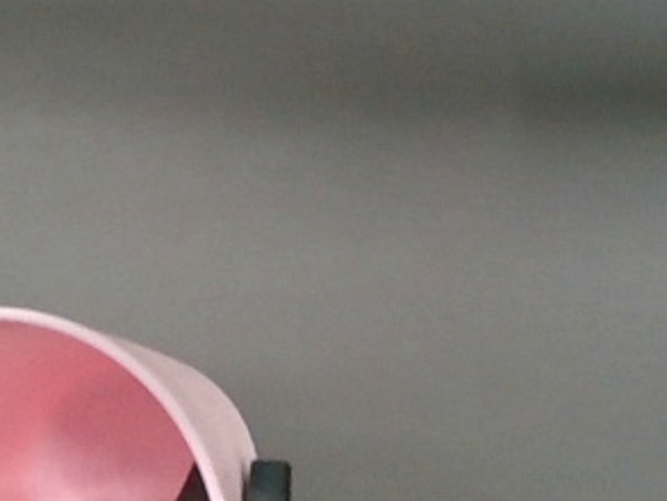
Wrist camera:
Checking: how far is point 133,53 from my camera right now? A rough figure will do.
60 centimeters

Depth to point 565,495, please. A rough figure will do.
56 centimeters

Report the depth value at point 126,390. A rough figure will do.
23 centimeters

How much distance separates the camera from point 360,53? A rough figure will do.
57 centimeters

